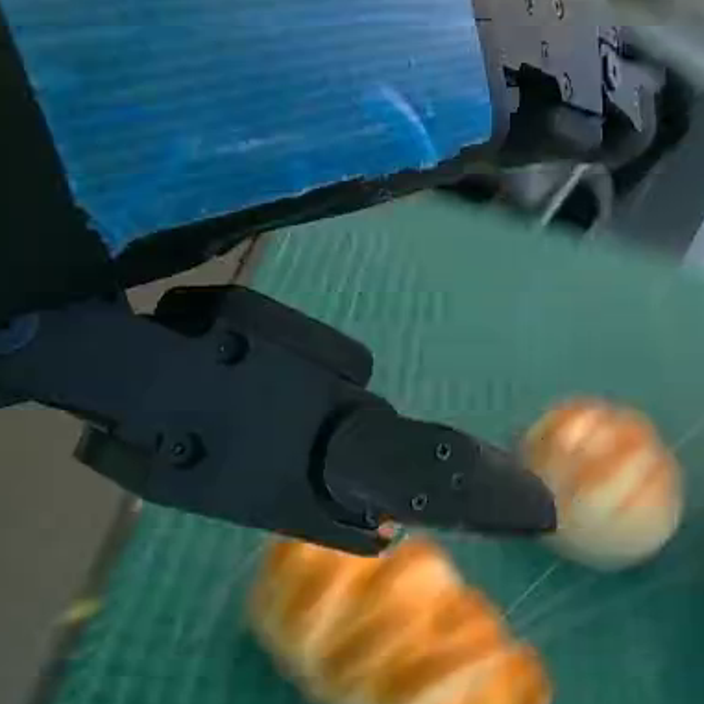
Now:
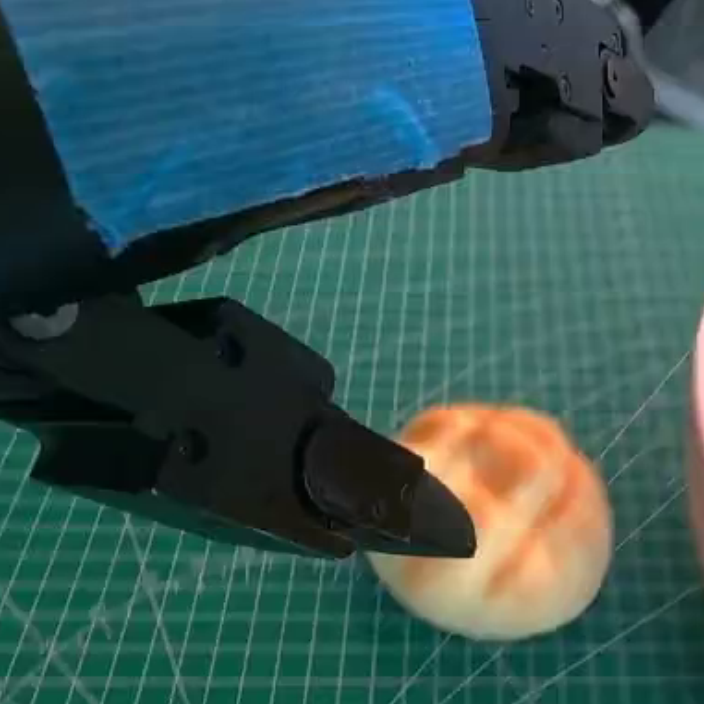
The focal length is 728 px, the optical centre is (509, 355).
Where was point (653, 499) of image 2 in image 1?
[685, 505]
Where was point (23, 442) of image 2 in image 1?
hidden
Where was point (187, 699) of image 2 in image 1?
hidden
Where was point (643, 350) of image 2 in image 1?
[673, 410]
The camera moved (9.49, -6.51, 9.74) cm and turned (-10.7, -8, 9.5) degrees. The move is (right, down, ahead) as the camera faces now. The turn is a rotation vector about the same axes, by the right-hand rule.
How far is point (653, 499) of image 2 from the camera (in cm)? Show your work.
Same point in image 1: (685, 505)
Lens distortion: small
With the camera's turn undone = (685, 505) rotated by (10.7, 8, -9.5) degrees = (805, 331)
Shift in y = 331 - 499 = -168 px
Pixels from centre = 331 - 355 = -24 px
Depth = (focal length * move down - pixels from centre * move ahead) / shift = (728 * (-6.51) - (-24) * 9.74) / (-168) = (-4739.28 - (-233.76)) / (-168) = -4505.52 / (-168) = 26.8 cm
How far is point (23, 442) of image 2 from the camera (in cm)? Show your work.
Same point in image 1: hidden, so can't triangulate
Depth: about 25.8 cm
